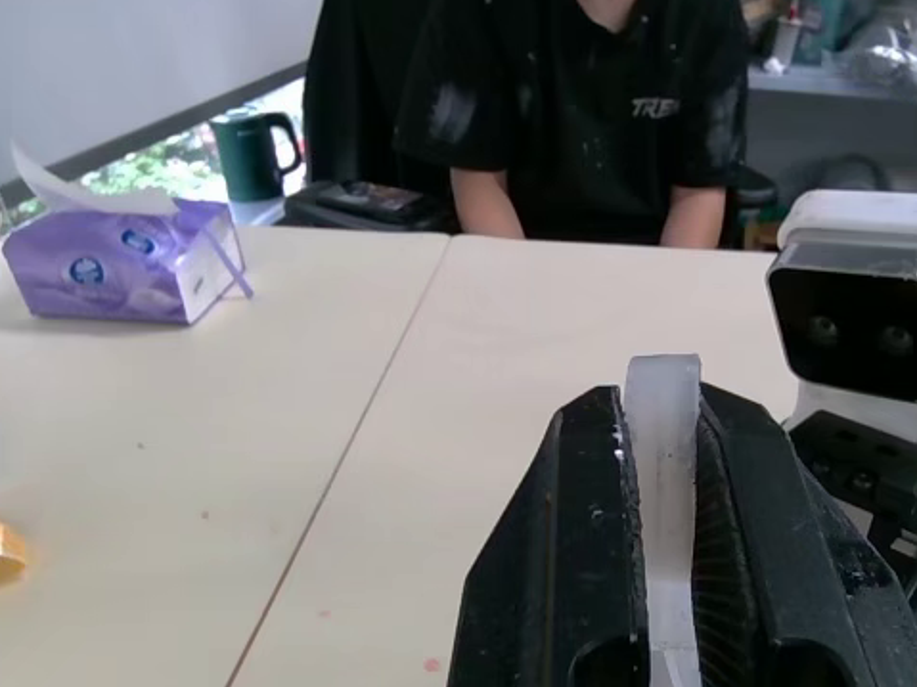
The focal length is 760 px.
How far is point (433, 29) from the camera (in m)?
0.888
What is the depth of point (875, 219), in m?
0.172
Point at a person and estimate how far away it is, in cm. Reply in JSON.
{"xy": [586, 64], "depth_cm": 88.3}
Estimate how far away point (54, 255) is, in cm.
50.4
